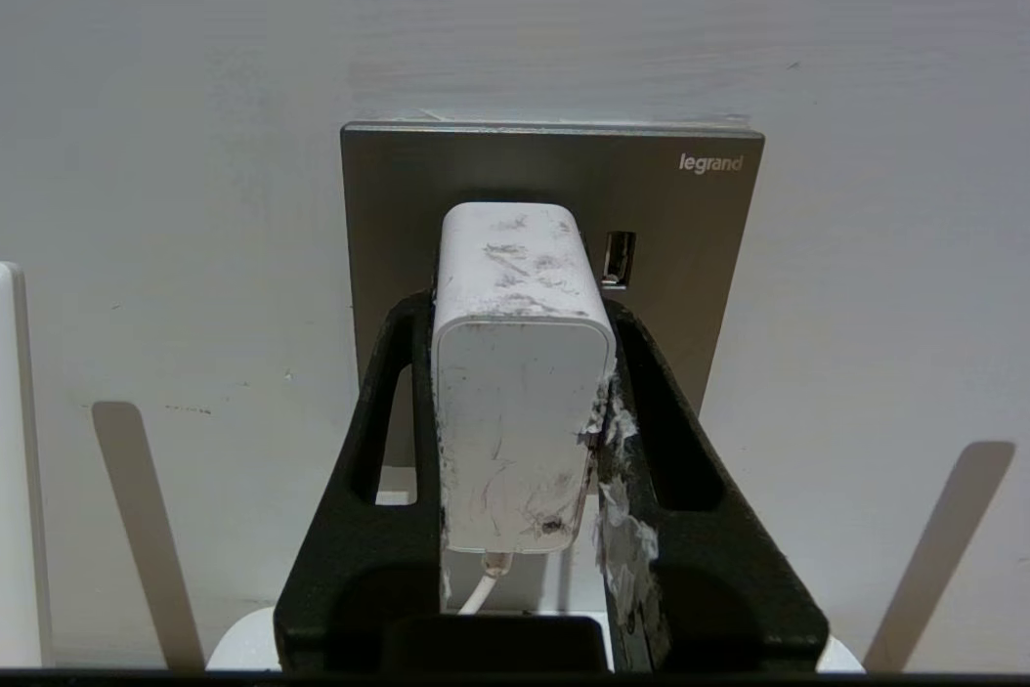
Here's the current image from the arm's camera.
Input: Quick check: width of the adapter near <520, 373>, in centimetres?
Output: ~2.8 cm
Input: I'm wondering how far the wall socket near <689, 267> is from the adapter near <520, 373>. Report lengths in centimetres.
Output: ~6.8 cm
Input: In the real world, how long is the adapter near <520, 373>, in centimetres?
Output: ~7.0 cm
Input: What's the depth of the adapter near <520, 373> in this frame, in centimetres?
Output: ~10.5 cm
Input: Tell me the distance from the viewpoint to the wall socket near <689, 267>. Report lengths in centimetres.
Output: ~15.0 cm
